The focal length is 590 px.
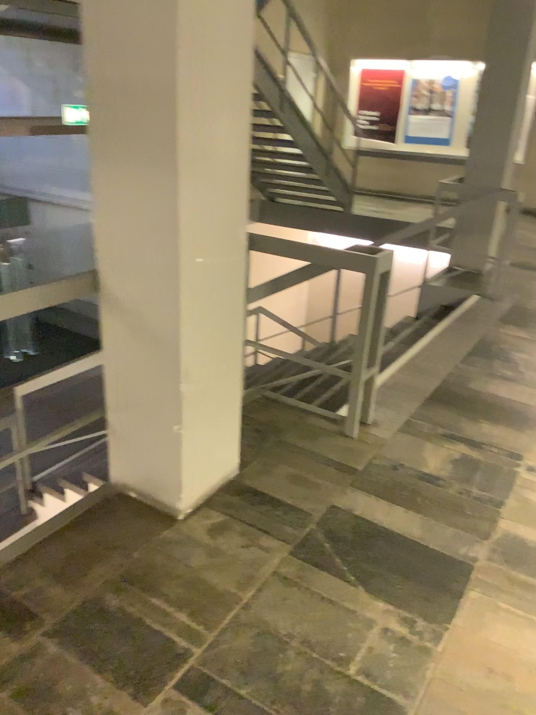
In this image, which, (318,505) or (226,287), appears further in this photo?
(318,505)

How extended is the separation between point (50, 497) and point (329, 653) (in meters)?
3.51

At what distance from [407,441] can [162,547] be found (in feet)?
4.38

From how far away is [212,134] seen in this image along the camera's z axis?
1918 millimetres

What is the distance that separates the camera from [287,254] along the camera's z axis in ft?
9.02

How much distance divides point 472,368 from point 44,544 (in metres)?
2.69

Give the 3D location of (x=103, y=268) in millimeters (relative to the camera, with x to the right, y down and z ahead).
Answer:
(-541, -269, 1962)

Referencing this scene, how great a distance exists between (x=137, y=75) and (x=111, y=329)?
2.65ft

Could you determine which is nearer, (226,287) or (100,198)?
(100,198)

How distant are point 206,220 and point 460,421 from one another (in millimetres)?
1814

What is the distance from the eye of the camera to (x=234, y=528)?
2.23 metres

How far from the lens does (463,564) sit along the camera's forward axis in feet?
6.91

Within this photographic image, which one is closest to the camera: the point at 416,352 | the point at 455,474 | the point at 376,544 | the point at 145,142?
the point at 145,142

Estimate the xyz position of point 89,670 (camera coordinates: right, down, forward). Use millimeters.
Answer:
(-492, 888, 1646)

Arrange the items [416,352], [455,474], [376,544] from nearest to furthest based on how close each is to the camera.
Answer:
1. [376,544]
2. [455,474]
3. [416,352]

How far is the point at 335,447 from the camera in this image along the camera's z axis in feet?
9.14

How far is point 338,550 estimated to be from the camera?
2143mm

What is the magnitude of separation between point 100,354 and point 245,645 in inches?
42.2

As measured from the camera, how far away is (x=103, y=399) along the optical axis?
217 cm

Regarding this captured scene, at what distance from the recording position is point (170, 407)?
207cm

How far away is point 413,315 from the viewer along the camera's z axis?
15.8 feet

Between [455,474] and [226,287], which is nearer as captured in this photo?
[226,287]

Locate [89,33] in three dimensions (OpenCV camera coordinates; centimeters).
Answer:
(-50, -90, 168)
